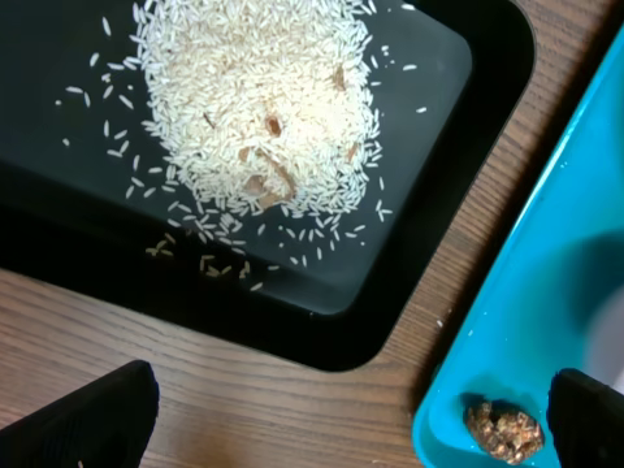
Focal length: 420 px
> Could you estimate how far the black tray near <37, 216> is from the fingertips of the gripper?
192 millimetres.
